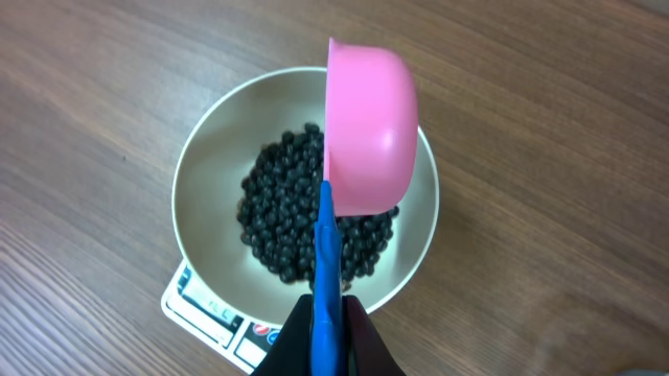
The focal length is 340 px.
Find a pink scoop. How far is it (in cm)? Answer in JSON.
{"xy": [370, 92], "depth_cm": 12.9}
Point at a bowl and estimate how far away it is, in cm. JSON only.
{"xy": [273, 103], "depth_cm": 25.1}
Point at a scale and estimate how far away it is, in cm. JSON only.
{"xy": [240, 338], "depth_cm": 27.6}
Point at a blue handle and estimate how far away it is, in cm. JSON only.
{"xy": [328, 313], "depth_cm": 7.2}
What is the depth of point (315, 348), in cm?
6.7
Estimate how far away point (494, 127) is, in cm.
31.3
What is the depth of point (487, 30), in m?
0.33
